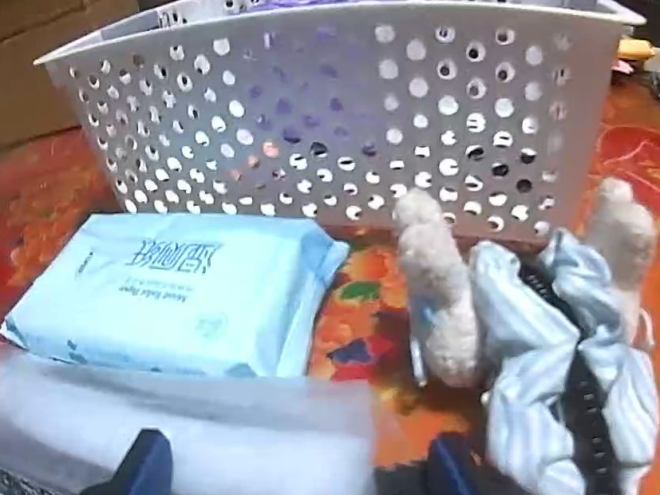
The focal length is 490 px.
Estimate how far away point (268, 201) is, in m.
0.245
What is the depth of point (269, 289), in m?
0.183
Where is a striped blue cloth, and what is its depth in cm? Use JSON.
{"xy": [559, 366], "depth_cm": 11.9}
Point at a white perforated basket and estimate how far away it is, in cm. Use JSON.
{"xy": [344, 106], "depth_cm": 19.0}
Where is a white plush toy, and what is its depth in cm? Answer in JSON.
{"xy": [440, 290], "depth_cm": 14.3}
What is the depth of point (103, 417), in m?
0.144
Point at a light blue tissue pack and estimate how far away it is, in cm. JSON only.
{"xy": [176, 290], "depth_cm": 19.0}
